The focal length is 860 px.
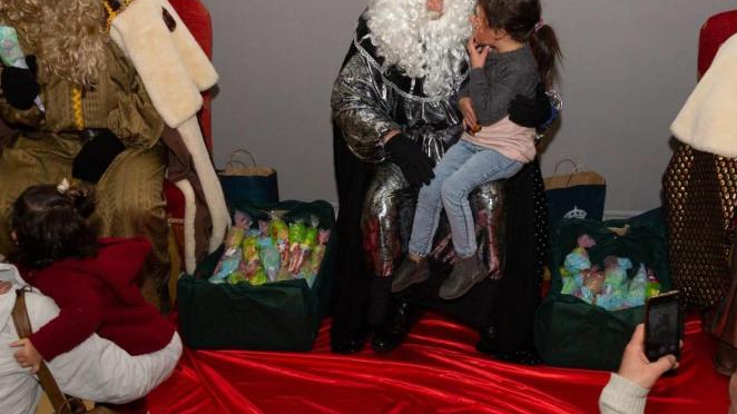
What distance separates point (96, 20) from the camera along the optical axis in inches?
143

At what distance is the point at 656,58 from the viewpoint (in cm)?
438

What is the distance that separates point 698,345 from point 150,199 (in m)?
2.47

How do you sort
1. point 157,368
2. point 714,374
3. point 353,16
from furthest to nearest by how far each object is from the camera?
point 353,16, point 714,374, point 157,368

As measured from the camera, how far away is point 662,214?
406cm

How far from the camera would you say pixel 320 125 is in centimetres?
477

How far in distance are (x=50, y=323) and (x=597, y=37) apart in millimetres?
3033

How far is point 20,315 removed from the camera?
8.01 feet

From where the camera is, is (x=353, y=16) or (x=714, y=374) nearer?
(x=714, y=374)

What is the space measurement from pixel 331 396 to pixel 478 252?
0.84 m

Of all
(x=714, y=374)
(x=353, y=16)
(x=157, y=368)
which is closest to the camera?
(x=157, y=368)

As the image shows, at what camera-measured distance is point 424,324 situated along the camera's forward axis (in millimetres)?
3967

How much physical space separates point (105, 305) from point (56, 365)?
24 centimetres

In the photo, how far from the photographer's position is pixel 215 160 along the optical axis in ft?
16.2

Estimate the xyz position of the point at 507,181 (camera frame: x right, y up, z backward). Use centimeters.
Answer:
(57, 10, -349)

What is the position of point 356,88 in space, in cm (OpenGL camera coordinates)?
(-5, 48, -353)

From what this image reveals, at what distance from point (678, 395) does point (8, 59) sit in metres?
3.07

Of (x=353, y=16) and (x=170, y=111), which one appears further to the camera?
(x=353, y=16)

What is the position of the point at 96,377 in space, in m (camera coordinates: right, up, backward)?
(-0.83, -0.52, -2.73)

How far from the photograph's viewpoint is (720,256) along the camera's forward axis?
3469 mm

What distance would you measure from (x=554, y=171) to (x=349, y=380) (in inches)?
72.8

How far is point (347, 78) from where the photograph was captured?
3.55 metres

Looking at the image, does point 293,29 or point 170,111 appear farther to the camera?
point 293,29
